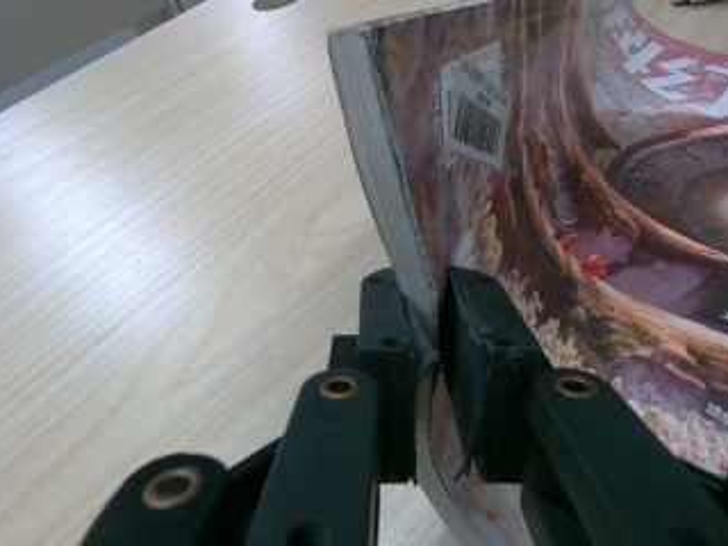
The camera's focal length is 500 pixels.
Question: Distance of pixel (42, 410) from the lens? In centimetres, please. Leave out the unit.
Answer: 20.0

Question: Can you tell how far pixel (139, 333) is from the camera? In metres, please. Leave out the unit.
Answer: 0.215

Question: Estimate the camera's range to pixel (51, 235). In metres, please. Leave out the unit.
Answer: 0.278

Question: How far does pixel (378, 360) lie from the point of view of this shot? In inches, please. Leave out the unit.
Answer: 3.0

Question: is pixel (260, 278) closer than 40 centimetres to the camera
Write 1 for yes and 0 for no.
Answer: 1

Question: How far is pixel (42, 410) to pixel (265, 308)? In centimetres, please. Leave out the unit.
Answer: 9.5

